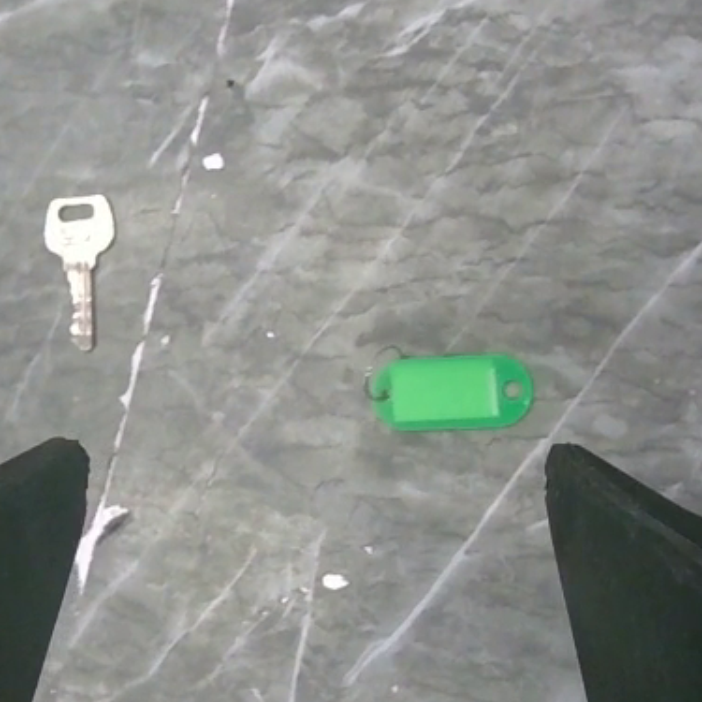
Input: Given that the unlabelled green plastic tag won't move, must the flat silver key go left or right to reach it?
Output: Right
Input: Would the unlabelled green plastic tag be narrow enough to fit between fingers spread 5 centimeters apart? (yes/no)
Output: Yes
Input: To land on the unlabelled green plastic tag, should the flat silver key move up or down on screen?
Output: Down
